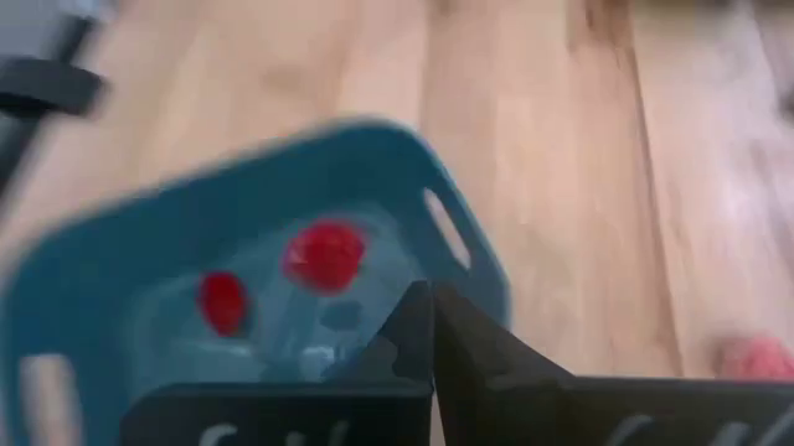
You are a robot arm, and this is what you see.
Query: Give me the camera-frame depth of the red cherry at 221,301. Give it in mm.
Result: 176 mm
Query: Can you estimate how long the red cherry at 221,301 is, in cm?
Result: 2.8 cm
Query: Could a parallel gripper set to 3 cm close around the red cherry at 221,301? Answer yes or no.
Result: yes
